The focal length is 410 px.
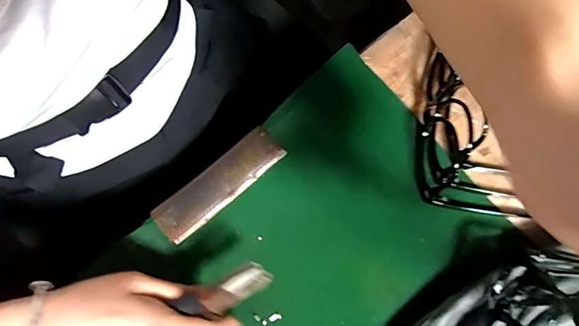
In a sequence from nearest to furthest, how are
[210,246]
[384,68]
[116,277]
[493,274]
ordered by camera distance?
[116,277], [493,274], [210,246], [384,68]

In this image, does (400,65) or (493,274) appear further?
(400,65)

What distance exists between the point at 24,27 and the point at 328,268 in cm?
25.8

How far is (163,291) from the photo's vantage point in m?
0.271

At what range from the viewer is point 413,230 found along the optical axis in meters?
0.341

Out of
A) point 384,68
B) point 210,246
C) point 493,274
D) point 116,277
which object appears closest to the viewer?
point 116,277

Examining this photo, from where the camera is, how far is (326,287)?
331mm

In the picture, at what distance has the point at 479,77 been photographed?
0.163 m

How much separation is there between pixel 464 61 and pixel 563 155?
0.067m

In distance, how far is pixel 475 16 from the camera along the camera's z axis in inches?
6.34

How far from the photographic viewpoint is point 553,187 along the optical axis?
12.6 cm

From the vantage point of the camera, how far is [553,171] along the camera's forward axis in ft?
0.409

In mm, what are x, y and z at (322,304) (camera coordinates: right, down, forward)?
(26, 113, 329)

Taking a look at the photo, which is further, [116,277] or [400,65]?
[400,65]

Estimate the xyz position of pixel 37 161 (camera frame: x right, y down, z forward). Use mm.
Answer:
(-227, -1, 371)

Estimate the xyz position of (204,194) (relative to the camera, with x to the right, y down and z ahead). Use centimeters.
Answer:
(-7.1, 2.6, 34.4)

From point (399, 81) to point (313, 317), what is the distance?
8.41 inches

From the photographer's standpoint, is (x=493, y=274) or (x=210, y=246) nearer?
(x=493, y=274)

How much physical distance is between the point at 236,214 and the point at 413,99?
0.183m

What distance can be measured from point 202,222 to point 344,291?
12.7 cm

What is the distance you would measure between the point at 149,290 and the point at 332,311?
0.472 feet

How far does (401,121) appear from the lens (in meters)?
0.360

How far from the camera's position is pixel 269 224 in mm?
344
